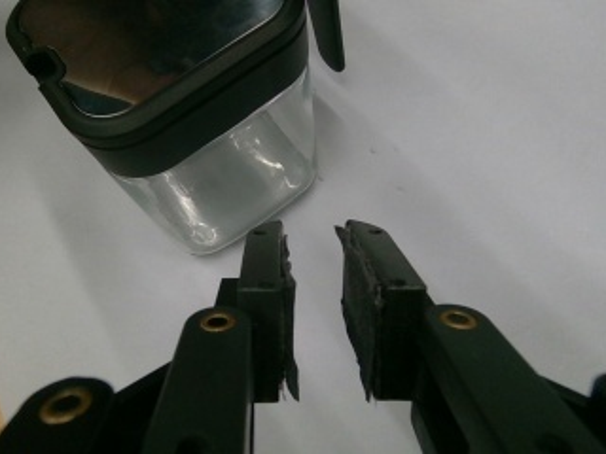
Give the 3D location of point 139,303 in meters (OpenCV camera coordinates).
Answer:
(-0.068, 0.032, 0.167)

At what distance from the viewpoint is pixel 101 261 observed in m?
0.176

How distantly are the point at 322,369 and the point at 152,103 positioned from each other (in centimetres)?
10.8

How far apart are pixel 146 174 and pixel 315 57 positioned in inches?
5.52

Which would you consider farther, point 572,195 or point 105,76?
point 572,195

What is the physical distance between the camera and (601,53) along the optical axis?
202 mm

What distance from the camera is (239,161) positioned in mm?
132

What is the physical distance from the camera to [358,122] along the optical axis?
0.197 m

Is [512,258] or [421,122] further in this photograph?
[421,122]

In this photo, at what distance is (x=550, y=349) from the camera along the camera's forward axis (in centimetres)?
14.9

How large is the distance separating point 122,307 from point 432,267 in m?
0.127

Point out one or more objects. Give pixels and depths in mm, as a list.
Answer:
- small notch (42, 63): 106 mm
- jar (230, 180): 136 mm

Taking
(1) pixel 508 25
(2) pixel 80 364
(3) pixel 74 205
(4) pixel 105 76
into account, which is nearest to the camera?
(4) pixel 105 76

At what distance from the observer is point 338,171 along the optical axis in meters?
0.187

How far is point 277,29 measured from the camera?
105mm

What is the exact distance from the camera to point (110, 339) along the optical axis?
161 millimetres

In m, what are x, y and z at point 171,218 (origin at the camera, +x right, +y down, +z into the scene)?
(-0.044, -0.003, 0.136)

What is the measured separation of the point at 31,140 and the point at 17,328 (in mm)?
102
